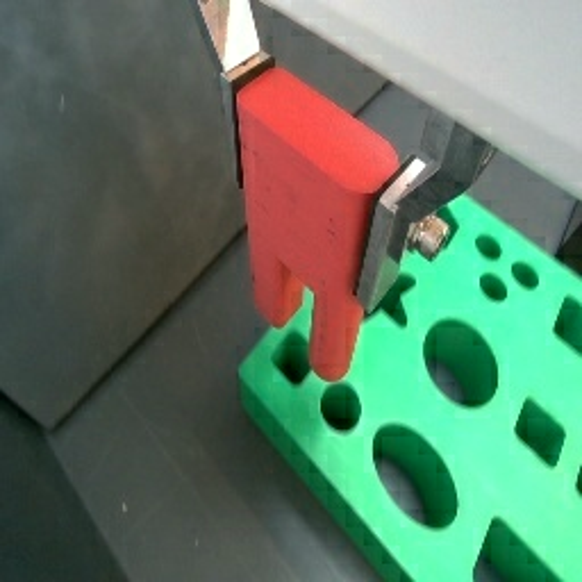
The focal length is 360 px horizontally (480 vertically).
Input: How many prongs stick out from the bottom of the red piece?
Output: The red piece has two prongs at the bottom.
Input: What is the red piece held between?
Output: The red piece is held between the two metal fingers of the gripper.
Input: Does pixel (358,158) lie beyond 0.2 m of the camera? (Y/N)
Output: N
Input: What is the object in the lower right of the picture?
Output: A green board with shaped holes
